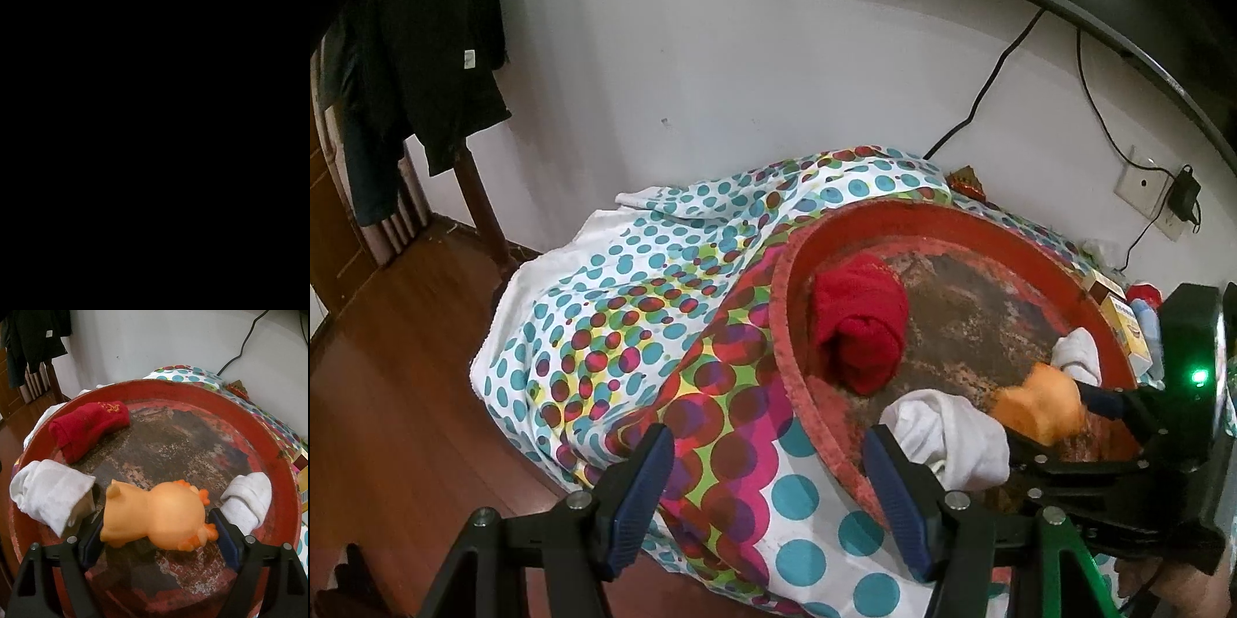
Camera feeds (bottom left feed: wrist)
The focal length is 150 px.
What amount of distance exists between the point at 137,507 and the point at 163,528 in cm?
2.1

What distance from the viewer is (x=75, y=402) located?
0.18m

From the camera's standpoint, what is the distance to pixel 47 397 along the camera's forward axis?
1.53m

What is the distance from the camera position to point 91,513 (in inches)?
4.74

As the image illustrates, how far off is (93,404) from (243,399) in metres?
0.33

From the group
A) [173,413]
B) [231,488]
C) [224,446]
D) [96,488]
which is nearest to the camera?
[231,488]

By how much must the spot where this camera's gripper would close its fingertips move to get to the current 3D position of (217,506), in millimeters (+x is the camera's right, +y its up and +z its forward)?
(55, 1, 3)

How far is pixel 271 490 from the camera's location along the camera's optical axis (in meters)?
0.14

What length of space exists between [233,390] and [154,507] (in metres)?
0.35

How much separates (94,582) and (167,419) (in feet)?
0.71

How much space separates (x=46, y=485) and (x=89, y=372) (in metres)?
0.92

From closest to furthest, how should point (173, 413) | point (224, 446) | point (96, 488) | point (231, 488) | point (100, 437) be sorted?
point (231, 488), point (96, 488), point (100, 437), point (224, 446), point (173, 413)

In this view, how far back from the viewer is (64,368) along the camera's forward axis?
92.2cm

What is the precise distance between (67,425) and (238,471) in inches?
7.81

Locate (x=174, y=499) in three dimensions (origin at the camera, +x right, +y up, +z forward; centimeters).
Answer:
(1.3, -2.2, 8.9)

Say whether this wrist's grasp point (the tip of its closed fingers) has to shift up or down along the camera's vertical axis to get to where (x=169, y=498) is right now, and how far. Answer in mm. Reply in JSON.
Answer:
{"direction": "up", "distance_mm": 21}

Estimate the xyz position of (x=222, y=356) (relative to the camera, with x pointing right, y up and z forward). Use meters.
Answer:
(0.166, 0.276, 0.263)

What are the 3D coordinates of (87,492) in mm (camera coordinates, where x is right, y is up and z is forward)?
(-54, -22, 108)

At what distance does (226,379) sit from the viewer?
0.30 meters

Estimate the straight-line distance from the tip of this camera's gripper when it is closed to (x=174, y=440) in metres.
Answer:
0.09

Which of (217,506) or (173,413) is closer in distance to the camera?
(217,506)

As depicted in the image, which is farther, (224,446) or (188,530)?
(224,446)

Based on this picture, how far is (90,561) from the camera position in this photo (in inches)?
2.48

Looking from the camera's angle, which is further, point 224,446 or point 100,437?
point 224,446

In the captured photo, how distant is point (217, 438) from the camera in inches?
7.38

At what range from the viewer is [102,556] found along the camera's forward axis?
10.0cm

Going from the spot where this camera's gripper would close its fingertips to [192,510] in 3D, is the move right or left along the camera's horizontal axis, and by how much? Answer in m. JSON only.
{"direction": "right", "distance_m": 0.017}
